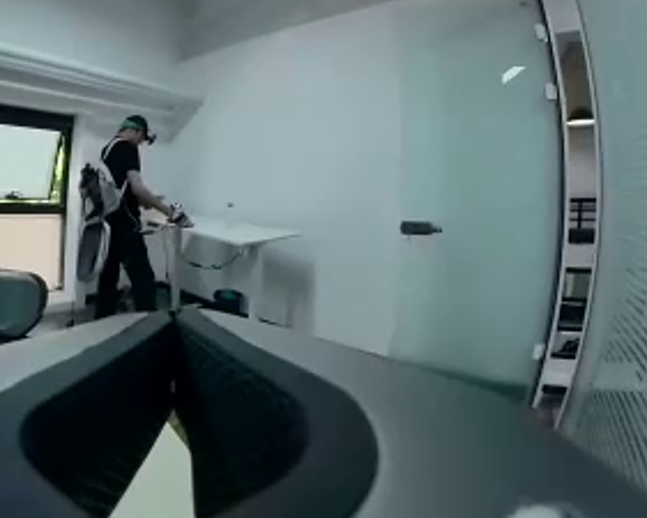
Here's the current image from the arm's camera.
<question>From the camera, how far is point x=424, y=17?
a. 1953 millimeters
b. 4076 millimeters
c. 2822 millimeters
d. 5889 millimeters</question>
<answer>a. 1953 millimeters</answer>
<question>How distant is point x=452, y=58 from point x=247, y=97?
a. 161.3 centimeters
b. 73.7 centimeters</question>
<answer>a. 161.3 centimeters</answer>
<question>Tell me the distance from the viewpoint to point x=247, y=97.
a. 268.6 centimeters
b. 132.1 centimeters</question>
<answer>a. 268.6 centimeters</answer>
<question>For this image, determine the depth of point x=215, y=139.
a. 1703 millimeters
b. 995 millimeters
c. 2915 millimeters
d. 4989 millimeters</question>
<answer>c. 2915 millimeters</answer>
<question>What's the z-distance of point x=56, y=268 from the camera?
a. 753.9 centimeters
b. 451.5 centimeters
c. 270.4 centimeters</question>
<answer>c. 270.4 centimeters</answer>
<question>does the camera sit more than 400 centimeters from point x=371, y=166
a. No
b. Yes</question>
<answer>a. No</answer>
